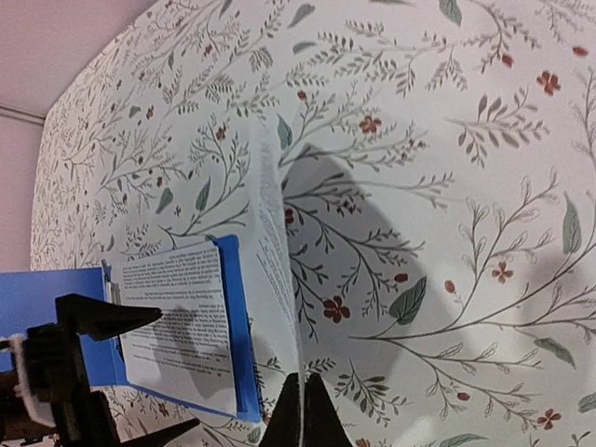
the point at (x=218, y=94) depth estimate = 28.4 centimetres
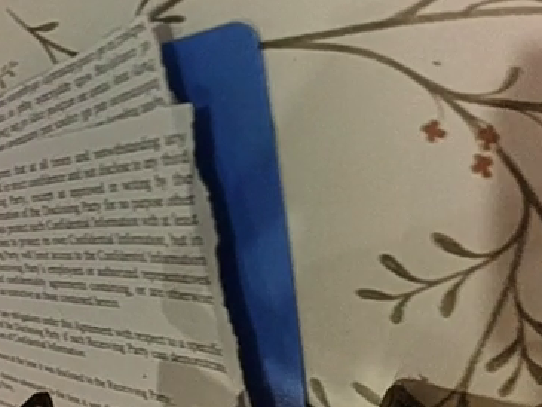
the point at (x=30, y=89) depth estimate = 13.2 centimetres
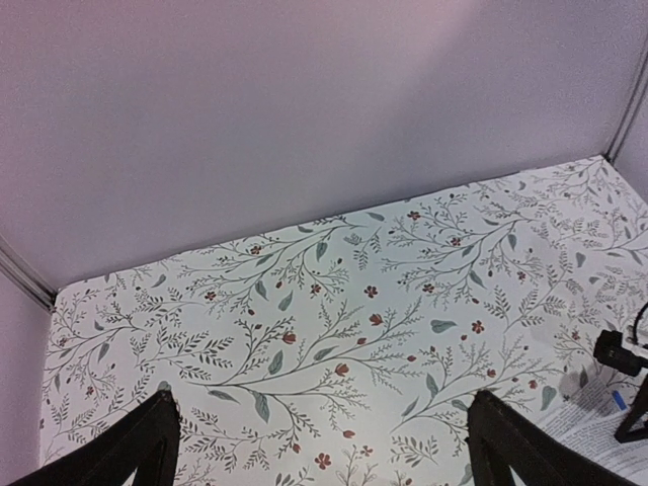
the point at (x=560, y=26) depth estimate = 35.2 centimetres
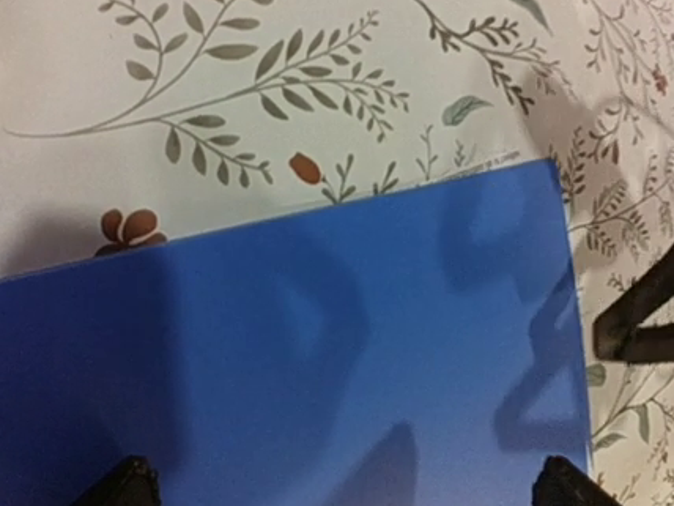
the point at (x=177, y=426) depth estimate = 11.1 centimetres
